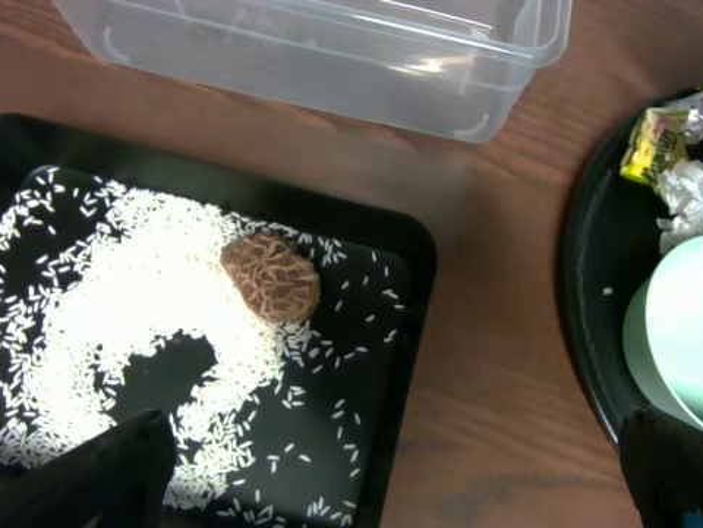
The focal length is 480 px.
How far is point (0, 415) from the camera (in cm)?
25.0
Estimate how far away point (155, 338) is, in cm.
27.0
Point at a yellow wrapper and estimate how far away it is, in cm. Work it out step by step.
Position in the image: (656, 138)
Edge pixels: (645, 184), (672, 109)
Apparent size = √((672 − 645)² + (184 − 109)²) = 80 px
Actual size ≈ 5.6 cm
Distance = focal length × actual size / apparent size = 480 × 5.6 / 80 = 33.6 cm
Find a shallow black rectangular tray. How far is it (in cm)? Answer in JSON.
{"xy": [12, 144], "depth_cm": 27.9}
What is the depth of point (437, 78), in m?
0.276
